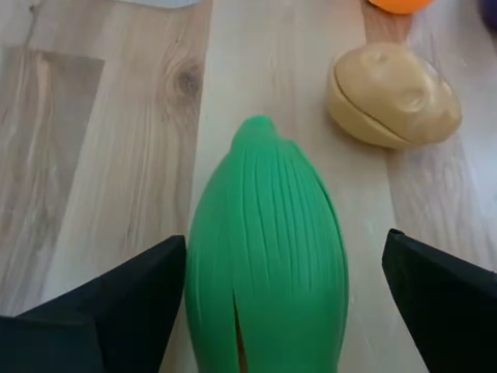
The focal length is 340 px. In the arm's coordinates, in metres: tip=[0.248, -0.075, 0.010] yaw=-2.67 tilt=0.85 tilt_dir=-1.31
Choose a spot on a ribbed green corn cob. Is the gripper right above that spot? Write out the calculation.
Ribbed green corn cob: at (267, 264)
Going straight down, the gripper lands at: (282, 248)
Error right in the image ~ -0.011 m
Error up in the image ~ -0.010 m
Image right, in the arm's axes = (cos(yaw), sin(yaw)) = (cos(-2.67), sin(-2.67)) = (-0.891, -0.454)
Image up, in the arm's axes = (-sin(yaw), cos(yaw)) = (0.454, -0.891)
Move = error right * image right + error up * image up = -0.011 * (-0.891, -0.454) + (-0.010) * (0.454, -0.891) = (0.005, 0.014) m
Target = tip + move = (0.248, -0.075) + (0.005, 0.014) = (0.253, -0.061) m
Length of the move = sqrt(0.005**2 + 0.014**2) = 0.015 m
Lined up (within 0.02 m)? 0.015 < 0.02, so yes
